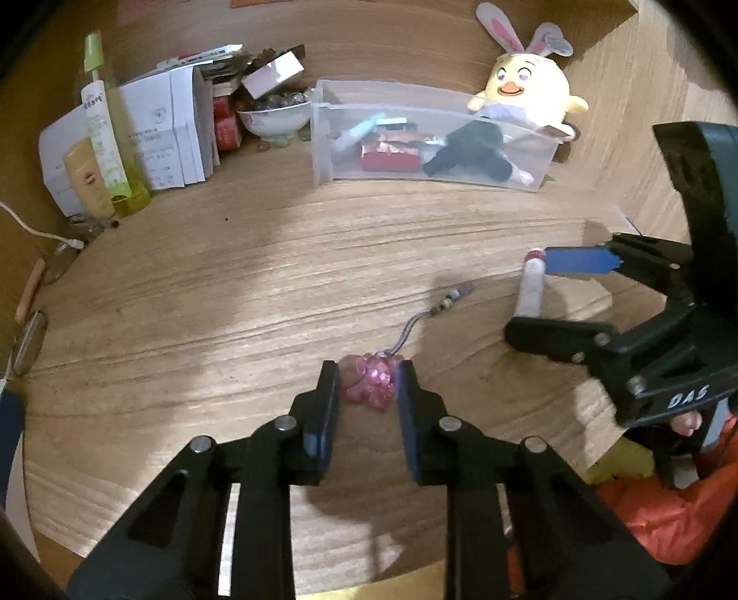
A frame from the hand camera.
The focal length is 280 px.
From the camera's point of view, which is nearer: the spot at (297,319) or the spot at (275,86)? The spot at (297,319)
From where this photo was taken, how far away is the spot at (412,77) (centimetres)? Roughly 35.5 cm
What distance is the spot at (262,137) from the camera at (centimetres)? Roughly 30.4 cm
